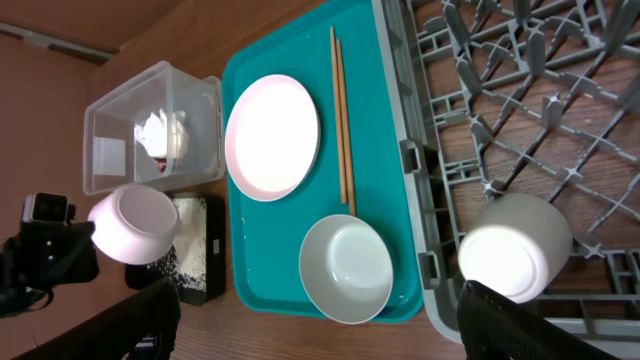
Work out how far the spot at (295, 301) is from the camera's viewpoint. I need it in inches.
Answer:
18 inches
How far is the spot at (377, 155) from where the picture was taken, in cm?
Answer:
40 centimetres
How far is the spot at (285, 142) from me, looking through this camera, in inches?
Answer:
19 inches
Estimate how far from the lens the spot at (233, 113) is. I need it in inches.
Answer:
21 inches
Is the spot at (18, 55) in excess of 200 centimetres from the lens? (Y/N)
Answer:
N
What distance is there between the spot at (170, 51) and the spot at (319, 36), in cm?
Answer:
40 centimetres
